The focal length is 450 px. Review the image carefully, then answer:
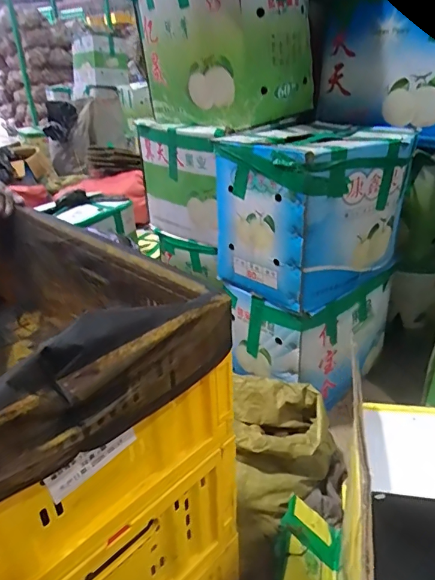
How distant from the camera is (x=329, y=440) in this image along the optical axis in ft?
3.34

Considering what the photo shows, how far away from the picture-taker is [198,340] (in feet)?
1.61

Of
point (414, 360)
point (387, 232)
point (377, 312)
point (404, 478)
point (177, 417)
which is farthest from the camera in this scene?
point (414, 360)

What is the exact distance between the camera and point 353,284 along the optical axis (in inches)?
43.92

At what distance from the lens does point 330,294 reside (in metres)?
1.06

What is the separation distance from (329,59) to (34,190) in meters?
1.77

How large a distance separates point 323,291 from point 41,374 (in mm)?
777

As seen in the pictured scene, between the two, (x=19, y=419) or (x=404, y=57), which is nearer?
(x=19, y=419)

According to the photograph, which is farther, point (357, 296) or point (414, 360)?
point (414, 360)

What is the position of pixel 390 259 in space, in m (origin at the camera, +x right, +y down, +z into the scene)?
(0.458, -0.082, 1.179)

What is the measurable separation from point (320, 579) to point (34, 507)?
2.056 feet

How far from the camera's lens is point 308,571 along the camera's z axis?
811 mm

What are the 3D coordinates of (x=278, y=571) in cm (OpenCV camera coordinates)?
(10.6, 48.6, 78.0)

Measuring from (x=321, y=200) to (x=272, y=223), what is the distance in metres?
0.12

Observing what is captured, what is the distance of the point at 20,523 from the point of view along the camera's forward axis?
427mm

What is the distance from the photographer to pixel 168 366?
1.611 feet

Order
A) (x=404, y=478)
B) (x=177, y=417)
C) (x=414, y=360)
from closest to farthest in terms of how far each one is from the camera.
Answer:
(x=177, y=417)
(x=404, y=478)
(x=414, y=360)

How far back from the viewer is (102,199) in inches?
71.73

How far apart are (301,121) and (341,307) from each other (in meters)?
0.65

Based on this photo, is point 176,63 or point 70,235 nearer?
point 70,235

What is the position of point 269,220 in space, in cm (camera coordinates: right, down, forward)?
(11.6, -15.5, 99.9)

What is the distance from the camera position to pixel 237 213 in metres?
1.07

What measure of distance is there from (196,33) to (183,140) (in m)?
0.29
